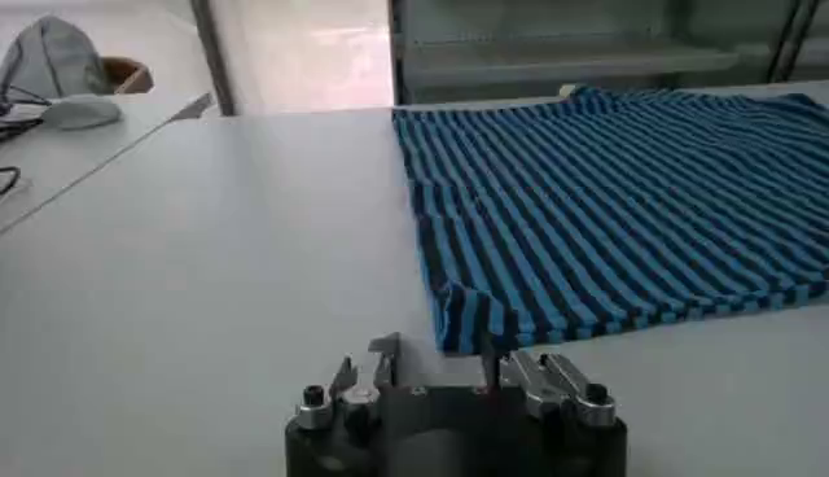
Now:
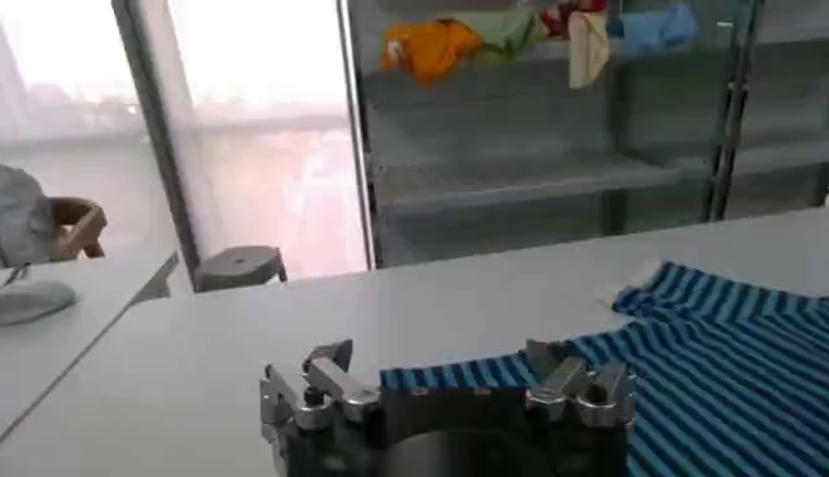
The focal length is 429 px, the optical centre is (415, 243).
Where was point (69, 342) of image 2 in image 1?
[116, 142]
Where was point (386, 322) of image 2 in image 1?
[385, 139]
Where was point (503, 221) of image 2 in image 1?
hidden
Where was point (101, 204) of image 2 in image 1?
[149, 69]
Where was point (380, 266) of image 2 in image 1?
hidden
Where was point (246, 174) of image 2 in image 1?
[284, 45]
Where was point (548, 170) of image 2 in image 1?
[592, 50]
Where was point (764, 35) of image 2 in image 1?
out of view
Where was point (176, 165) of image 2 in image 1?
[217, 32]
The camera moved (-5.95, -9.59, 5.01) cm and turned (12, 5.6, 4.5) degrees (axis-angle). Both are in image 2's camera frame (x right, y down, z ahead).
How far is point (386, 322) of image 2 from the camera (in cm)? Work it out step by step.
In image 1: (385, 139)
Lens distortion: small
With the camera's turn undone = (385, 139) rotated by (-12, -5.6, -4.5) degrees = (339, 234)
Shift in y = 234 − 322 = -88 px
Pixels from centre = 234 − 243 = -9 px
Depth = (focal length × move down − pixels from centre × move ahead) ÷ shift = (429 × (-9.59) − (-9) × 5.01) ÷ (-88) = (-4114.11 − (-45.09)) ÷ (-88) = -4069.02 ÷ (-88) = 46.2 cm
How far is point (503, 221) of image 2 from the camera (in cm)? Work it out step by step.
In image 1: hidden, so can't triangulate
Estimated depth ≈ 157.3 cm
